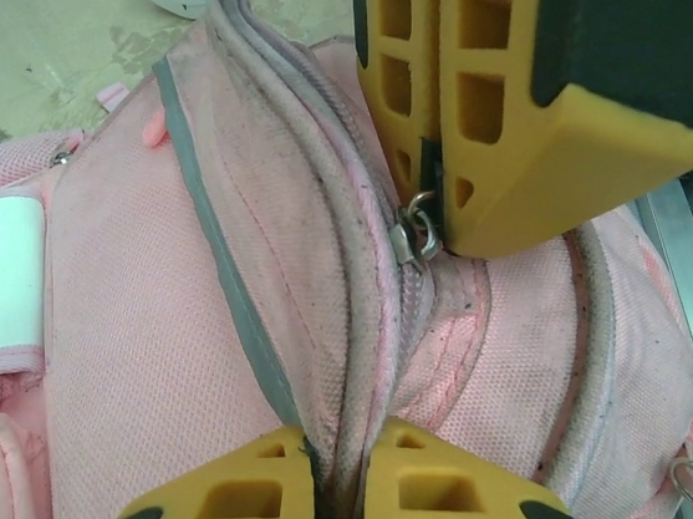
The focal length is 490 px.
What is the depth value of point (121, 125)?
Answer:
8.4 in
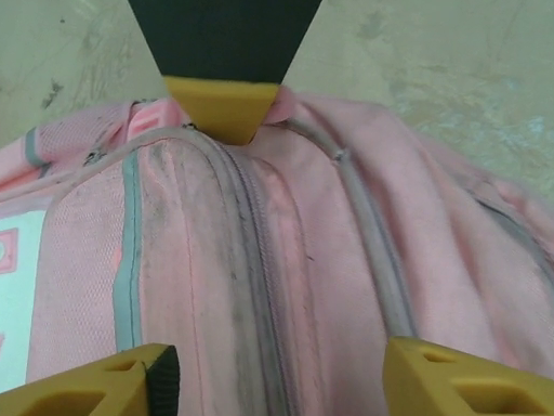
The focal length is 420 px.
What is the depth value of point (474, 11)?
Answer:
10.5 in
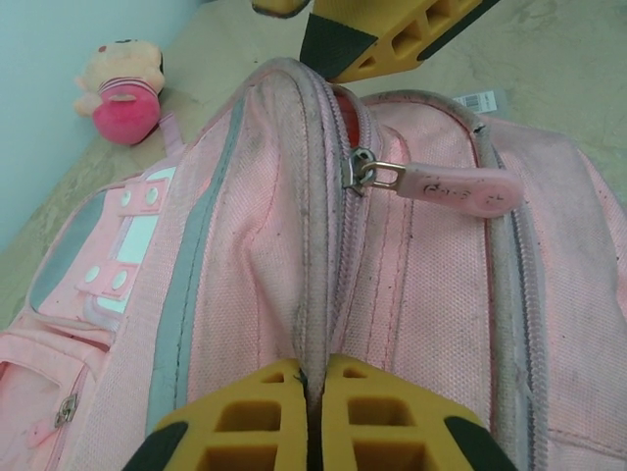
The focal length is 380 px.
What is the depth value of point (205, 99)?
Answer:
21.0 in
